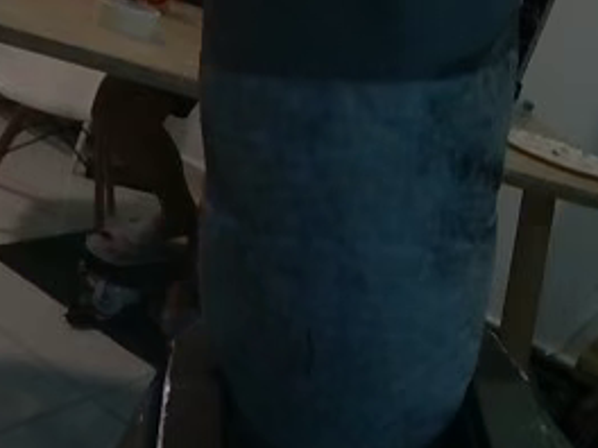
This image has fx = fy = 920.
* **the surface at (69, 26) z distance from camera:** 40.9 in
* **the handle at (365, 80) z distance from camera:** 2.8 in
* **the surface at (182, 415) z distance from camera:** 3.1 in
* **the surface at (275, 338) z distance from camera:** 3.2 in
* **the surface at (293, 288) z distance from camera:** 3.1 in
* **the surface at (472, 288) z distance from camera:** 3.2 in
